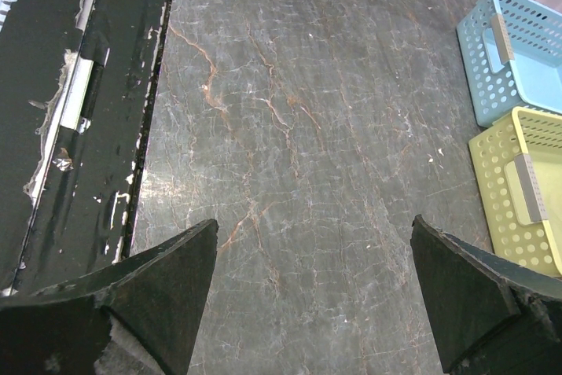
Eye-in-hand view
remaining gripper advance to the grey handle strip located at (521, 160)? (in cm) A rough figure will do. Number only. 19
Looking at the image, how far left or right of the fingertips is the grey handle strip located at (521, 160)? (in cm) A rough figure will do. right: 24
